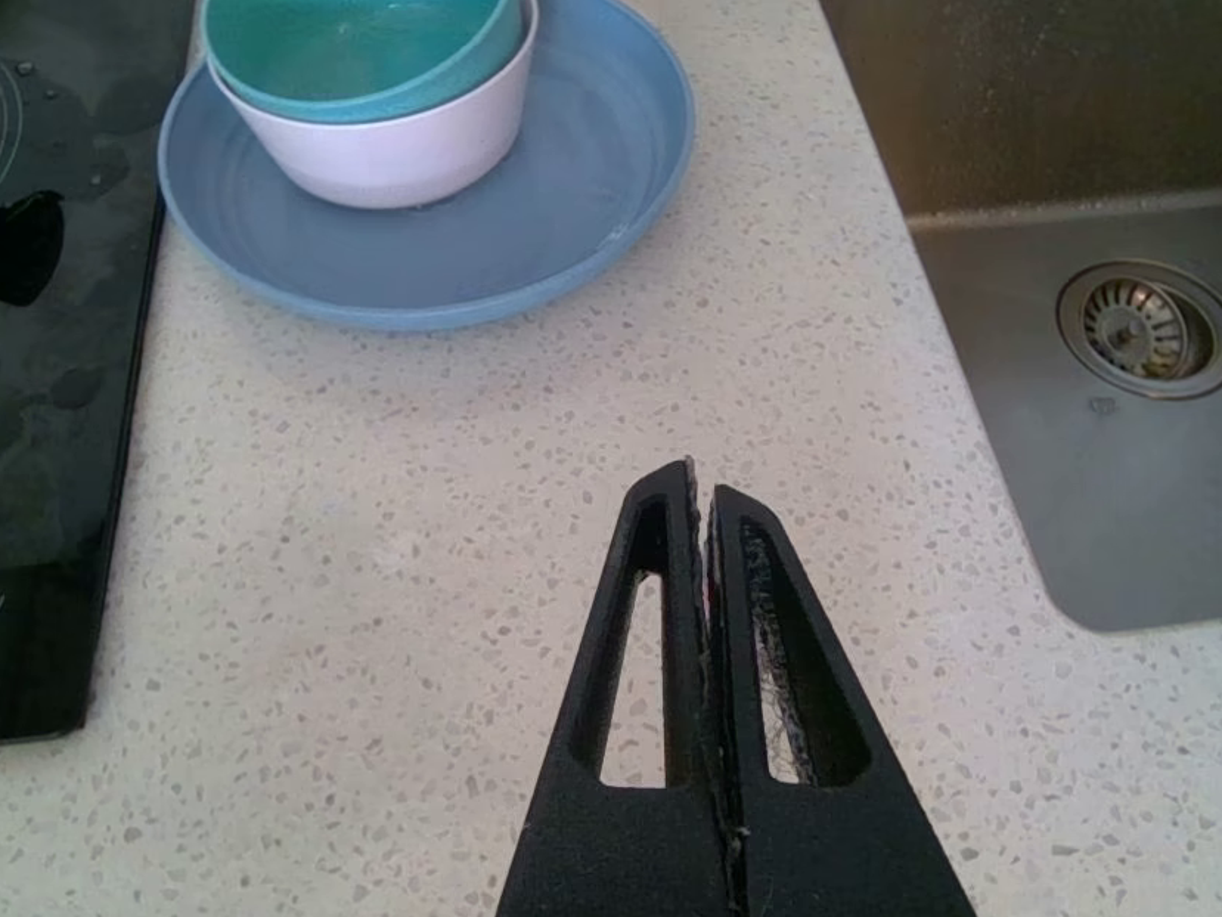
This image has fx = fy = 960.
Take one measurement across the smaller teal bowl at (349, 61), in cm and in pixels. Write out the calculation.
True size ≈ 10.4 cm
Opposite edges: (210, 61), (508, 61)
Apparent size = 508 − 210 = 298 px
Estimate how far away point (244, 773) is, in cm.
27.7
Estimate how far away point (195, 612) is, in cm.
30.2
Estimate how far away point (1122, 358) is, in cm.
61.2
